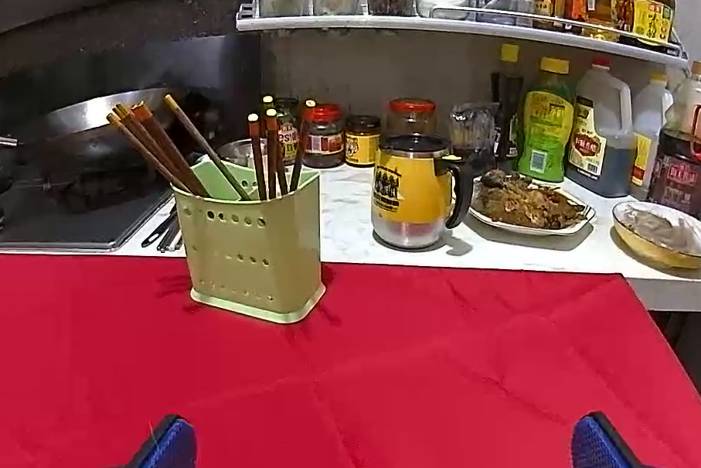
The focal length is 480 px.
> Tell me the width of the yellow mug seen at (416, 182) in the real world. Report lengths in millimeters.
Approximately 122 millimeters
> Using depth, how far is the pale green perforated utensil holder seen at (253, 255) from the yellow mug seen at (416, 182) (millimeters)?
Approximately 221 millimeters
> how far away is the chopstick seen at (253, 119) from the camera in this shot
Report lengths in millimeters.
Approximately 309 millimeters
